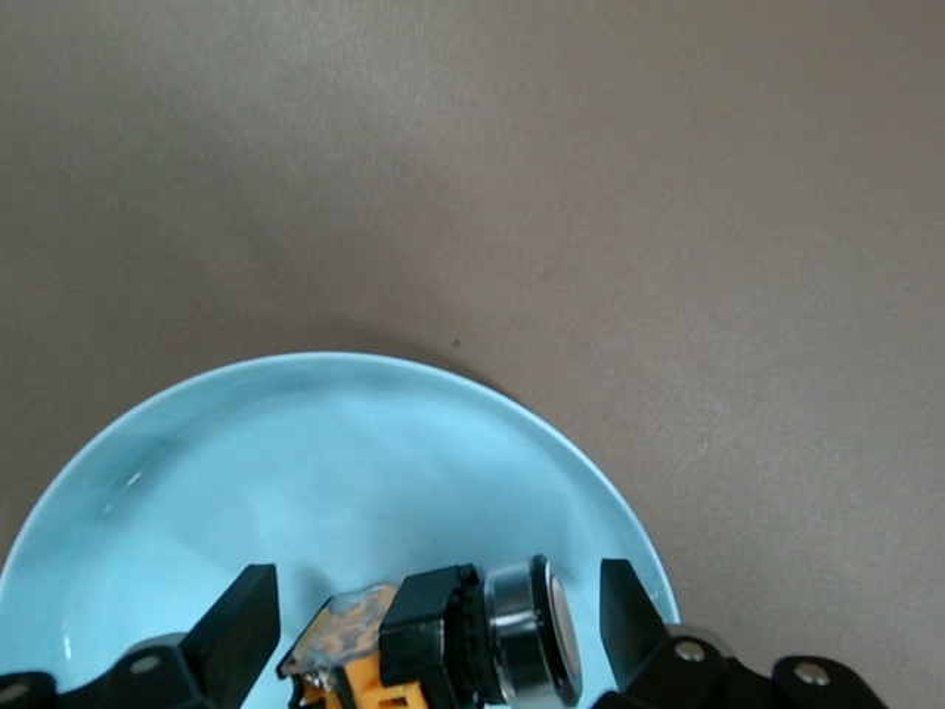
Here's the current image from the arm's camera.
1. sideways + vertical offset from gripper axis to the blue plate at <327, 460>
In cm, please. Round it.
3 left, then 3 up
2. Estimate the distance between the camera and the orange switch at <430, 640>. In cm, please. Round it. Number only.
13
